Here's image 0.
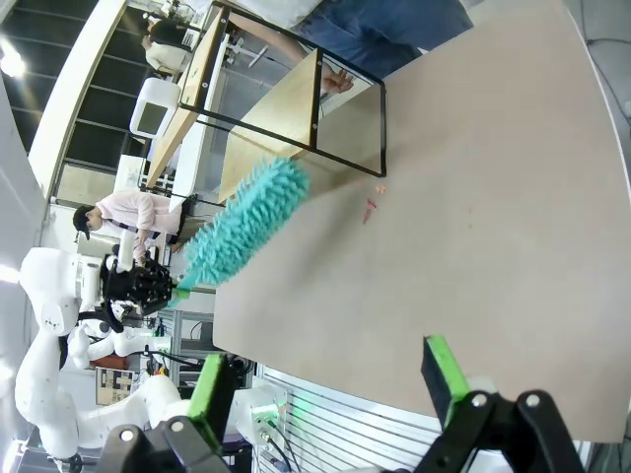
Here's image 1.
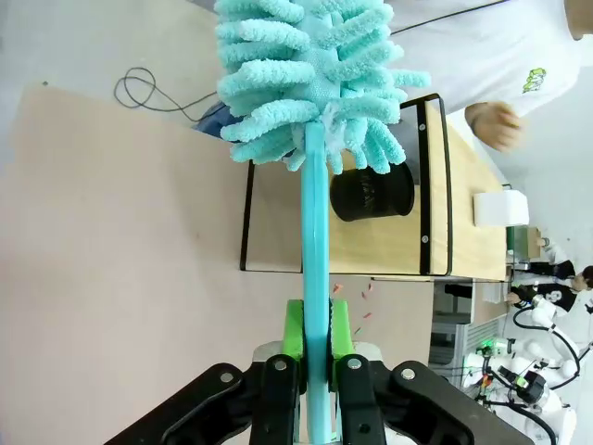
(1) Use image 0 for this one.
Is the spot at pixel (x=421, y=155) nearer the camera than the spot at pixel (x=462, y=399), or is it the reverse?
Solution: The spot at pixel (x=462, y=399)
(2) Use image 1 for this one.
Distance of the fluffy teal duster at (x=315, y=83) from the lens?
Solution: Approximately 117 mm
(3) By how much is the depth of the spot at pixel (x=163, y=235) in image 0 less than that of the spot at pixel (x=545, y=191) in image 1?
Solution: 453 mm
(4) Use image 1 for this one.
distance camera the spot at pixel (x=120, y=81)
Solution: Approximately 1199 mm
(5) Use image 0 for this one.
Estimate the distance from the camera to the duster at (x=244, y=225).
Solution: Approximately 584 mm
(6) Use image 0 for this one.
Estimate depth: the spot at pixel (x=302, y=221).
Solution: Approximately 813 mm
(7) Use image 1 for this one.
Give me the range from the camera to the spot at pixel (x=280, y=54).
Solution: Approximately 119 mm
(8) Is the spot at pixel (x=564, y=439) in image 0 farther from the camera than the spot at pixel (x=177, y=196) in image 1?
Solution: Nope
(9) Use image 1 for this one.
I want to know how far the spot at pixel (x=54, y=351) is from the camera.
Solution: Approximately 347 mm
